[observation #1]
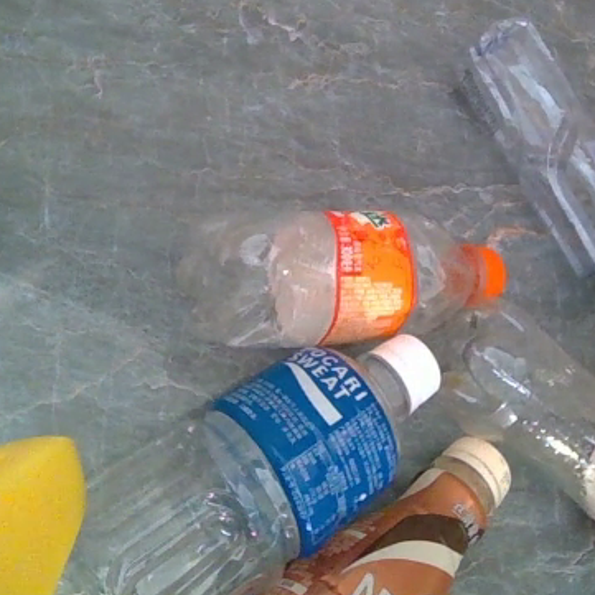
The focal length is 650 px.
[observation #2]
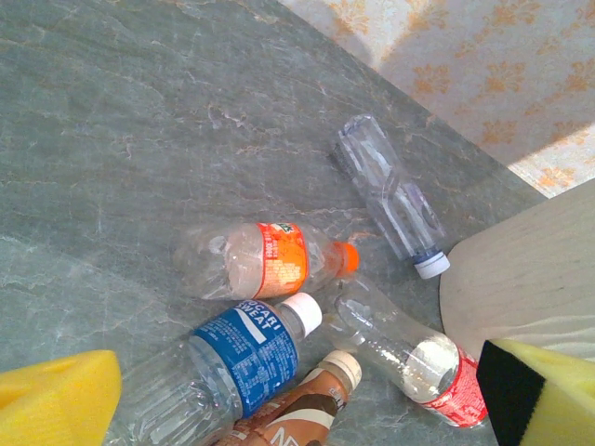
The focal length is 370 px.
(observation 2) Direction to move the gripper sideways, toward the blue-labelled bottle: left.
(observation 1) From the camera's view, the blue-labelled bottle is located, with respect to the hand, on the left.
